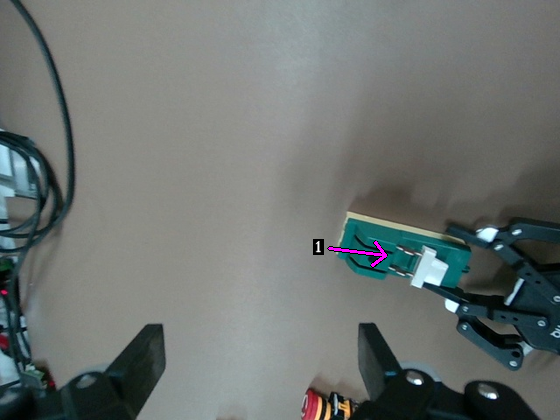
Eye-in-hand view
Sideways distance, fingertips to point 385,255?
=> Maybe 10.5cm right.
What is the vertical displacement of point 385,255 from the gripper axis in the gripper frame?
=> Estimate: 0.4cm up.
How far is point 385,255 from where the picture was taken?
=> Around 30.6cm.
